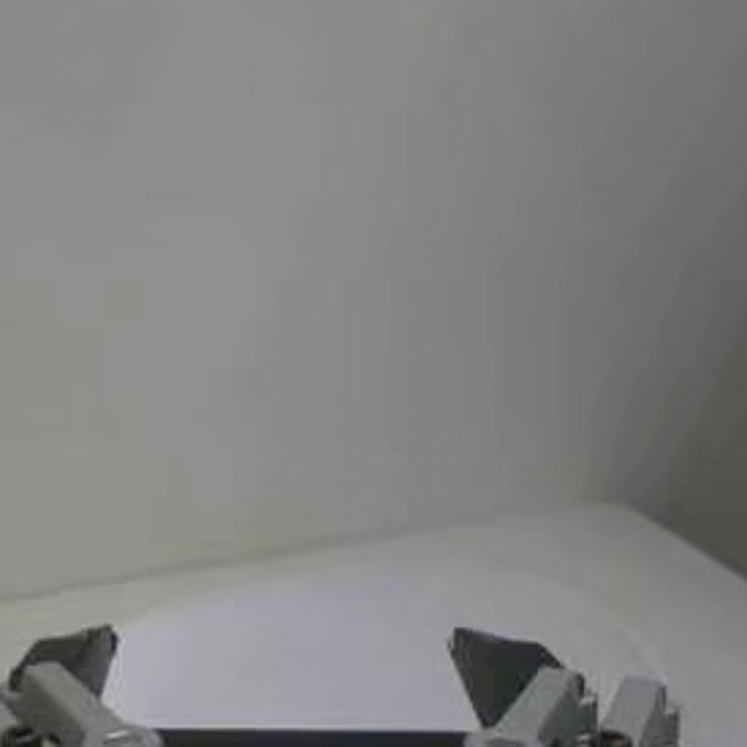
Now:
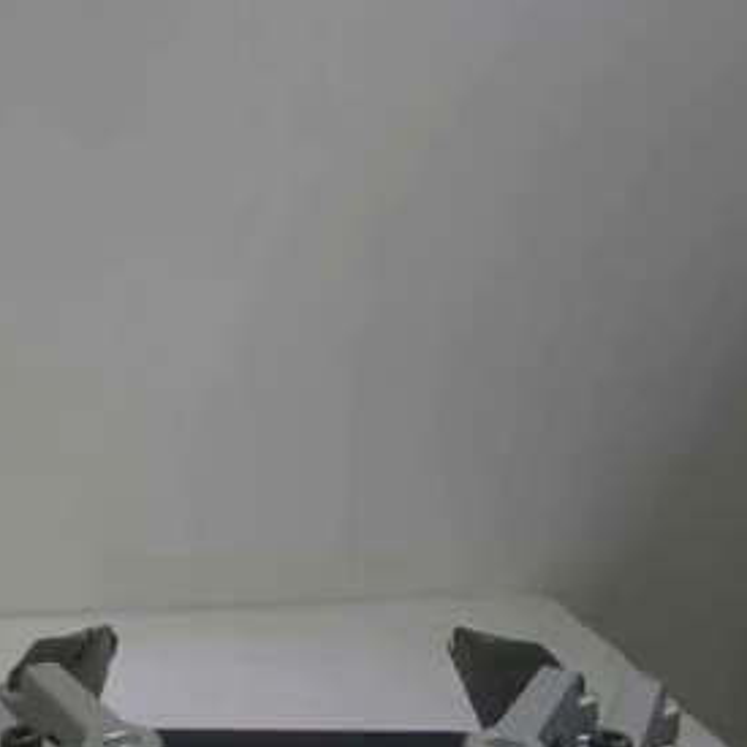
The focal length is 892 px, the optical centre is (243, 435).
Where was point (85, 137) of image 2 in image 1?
[97, 110]
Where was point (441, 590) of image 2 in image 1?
[500, 509]
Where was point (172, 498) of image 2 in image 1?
[229, 448]
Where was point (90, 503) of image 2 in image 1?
[152, 463]
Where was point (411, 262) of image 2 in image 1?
[431, 184]
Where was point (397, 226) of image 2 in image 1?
[412, 151]
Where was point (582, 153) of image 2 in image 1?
[589, 48]
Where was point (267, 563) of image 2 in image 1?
[329, 498]
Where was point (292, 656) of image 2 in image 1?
[363, 580]
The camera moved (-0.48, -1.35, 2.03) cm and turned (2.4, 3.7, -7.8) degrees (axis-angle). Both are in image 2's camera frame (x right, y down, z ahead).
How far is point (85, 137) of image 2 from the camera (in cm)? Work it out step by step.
In image 1: (97, 110)
Lens distortion: small
Without the rotation = (97, 110) rotated by (-2.4, -3.7, 7.8) degrees = (83, 128)
Parallax in y = 128 - 137 = -9 px, too small to triangulate
Depth ≈ 63.3 cm
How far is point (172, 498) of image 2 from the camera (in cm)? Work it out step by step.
In image 1: (229, 448)
Lens distortion: small
Without the rotation = (229, 448) rotated by (-2.4, -3.7, 7.8) degrees = (167, 479)
Parallax in y = 479 - 498 = -19 px
Pixels from centre = 479 - 435 = 44 px
Depth = (focal length × move down - pixels from centre × move ahead) / parallax = (892 × (-1.35) - 44 × 2.03) / (-19) = (-1204.2 - 89.32) / (-19) = -1293.52 / (-19) = 68.1 cm
